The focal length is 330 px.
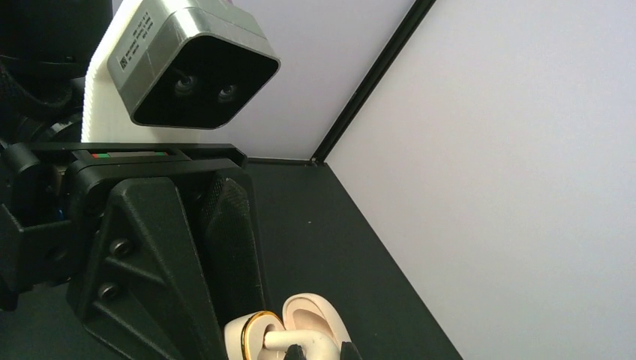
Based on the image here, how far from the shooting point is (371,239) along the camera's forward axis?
2.709 ft

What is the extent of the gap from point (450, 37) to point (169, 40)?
2.504 ft

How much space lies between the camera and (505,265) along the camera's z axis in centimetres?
62.8

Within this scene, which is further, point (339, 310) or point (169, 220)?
point (339, 310)

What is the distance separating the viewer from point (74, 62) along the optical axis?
0.153 meters

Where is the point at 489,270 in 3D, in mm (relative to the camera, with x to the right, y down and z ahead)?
(353, 180, 651)

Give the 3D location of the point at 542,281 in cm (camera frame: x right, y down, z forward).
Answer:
(41.4, 18.3, 58.3)

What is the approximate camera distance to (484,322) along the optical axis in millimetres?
654

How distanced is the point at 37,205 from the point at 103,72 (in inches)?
2.07

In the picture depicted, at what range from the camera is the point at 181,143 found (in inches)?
6.12

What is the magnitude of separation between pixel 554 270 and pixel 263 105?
0.671m

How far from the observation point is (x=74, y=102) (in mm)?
154

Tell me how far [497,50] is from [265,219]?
22.90 inches

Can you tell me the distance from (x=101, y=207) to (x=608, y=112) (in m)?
0.694

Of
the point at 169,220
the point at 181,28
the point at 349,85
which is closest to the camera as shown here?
the point at 181,28

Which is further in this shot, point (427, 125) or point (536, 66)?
point (427, 125)

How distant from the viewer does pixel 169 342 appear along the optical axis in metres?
0.118

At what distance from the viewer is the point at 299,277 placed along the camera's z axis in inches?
24.30

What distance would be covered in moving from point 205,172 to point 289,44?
61.2cm

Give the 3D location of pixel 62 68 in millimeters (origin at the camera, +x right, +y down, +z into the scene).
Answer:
(-118, -53, 151)

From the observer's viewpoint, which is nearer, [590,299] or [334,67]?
[590,299]

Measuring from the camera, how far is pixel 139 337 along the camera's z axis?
118mm

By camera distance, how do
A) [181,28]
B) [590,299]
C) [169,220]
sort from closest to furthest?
[181,28], [169,220], [590,299]
